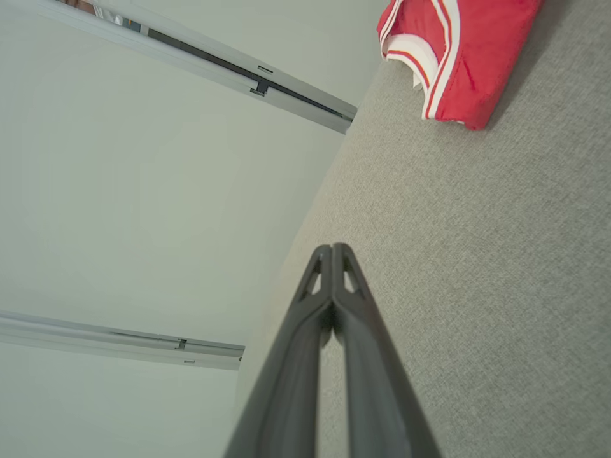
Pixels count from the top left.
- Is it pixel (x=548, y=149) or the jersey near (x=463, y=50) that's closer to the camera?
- Between pixel (x=548, y=149) and the jersey near (x=463, y=50), the lens is nearest to pixel (x=548, y=149).
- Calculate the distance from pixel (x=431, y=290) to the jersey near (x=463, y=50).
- The distance from pixel (x=431, y=290) to the jersey near (x=463, y=50) is 15.9 cm.
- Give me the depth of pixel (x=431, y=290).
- Pixel (x=431, y=290) is at a depth of 21.1 cm.
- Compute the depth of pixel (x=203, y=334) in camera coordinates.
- In camera coordinates, pixel (x=203, y=334) has a depth of 124.9 cm.
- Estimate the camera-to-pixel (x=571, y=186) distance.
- Relative to the camera, pixel (x=571, y=186) sits at a depth of 14.4 cm.
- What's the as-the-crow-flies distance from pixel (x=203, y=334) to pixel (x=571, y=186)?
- Going straight from pixel (x=203, y=334) to pixel (x=571, y=186) covers 130.3 cm.
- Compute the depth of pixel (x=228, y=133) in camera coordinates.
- In camera coordinates, pixel (x=228, y=133) has a depth of 81.2 cm.
